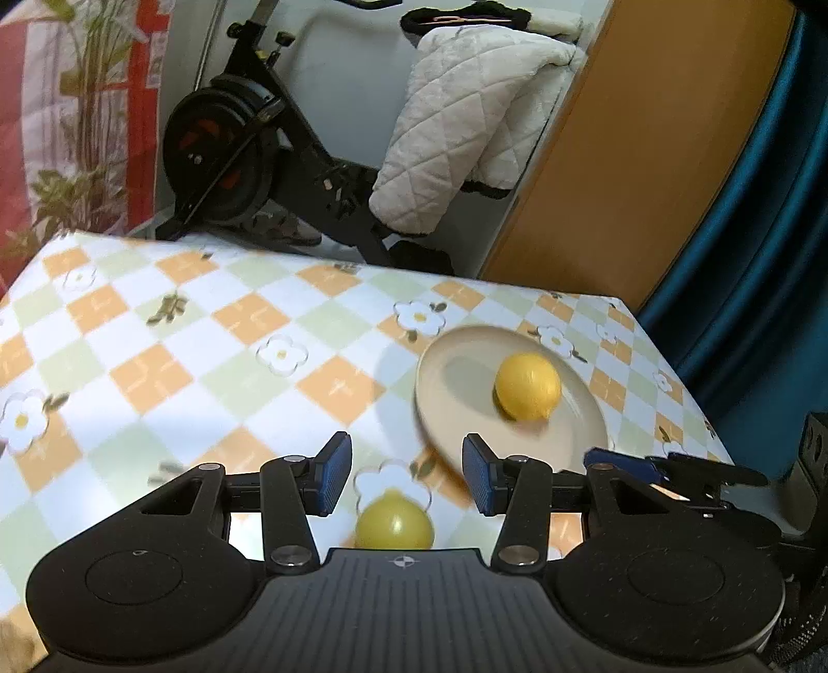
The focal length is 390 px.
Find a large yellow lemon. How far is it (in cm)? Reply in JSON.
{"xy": [527, 382], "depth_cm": 31.4}
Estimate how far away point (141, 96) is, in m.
0.588
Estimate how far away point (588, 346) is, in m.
0.480
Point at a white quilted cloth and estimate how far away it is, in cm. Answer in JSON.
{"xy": [470, 108], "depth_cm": 61.8}
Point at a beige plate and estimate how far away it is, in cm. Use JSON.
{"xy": [458, 367], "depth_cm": 36.1}
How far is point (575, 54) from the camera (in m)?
0.600
